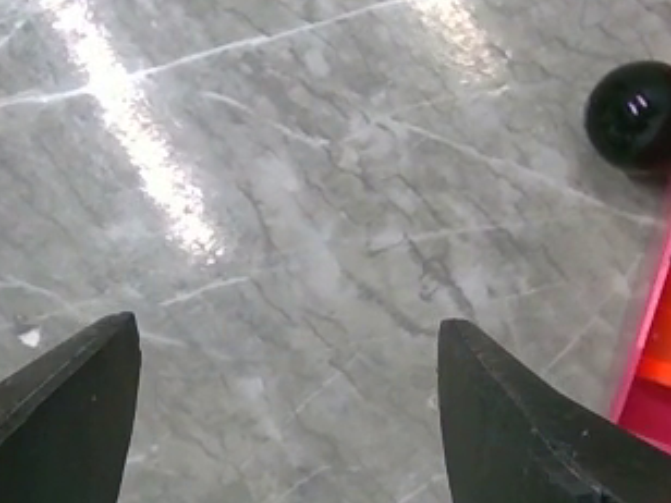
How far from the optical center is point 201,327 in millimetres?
280

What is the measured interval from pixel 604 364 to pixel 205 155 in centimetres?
14.1

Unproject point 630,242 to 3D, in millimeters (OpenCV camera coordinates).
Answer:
(88, -3, 256)

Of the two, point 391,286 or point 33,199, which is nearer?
point 391,286

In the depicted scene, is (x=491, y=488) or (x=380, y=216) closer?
(x=491, y=488)

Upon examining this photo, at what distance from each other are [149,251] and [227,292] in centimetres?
3.1

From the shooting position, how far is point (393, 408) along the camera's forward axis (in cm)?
26.8

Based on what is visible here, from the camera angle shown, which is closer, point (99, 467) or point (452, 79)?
point (99, 467)

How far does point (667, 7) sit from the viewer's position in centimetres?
25.6

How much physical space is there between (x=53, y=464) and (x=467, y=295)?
0.581 feet

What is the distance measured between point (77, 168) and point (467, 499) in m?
0.210

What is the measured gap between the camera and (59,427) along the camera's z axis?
106mm

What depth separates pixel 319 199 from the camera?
0.274m

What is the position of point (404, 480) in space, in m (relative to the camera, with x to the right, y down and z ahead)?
(0.021, 0.071, 0.267)

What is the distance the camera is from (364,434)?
0.883ft

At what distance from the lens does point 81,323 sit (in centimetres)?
28.8

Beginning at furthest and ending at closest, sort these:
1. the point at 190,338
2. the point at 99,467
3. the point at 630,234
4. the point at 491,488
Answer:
the point at 190,338
the point at 630,234
the point at 99,467
the point at 491,488

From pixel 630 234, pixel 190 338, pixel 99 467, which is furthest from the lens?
pixel 190 338

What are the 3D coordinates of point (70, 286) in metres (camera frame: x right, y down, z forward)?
(-0.090, 0.012, 0.289)

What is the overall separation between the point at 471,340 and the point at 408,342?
13.9cm

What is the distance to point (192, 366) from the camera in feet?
0.918

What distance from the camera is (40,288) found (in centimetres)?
29.1

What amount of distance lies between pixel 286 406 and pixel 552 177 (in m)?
0.109
